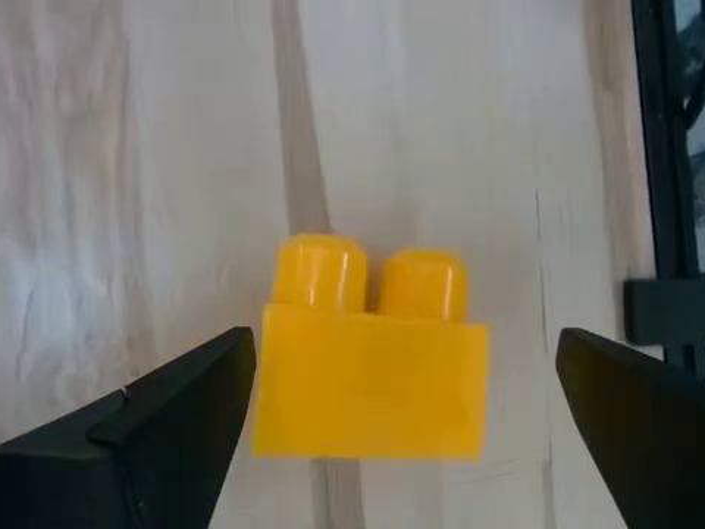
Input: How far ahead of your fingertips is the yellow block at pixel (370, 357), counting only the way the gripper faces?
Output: 1 cm.
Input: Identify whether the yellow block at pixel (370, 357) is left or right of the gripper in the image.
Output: Left.
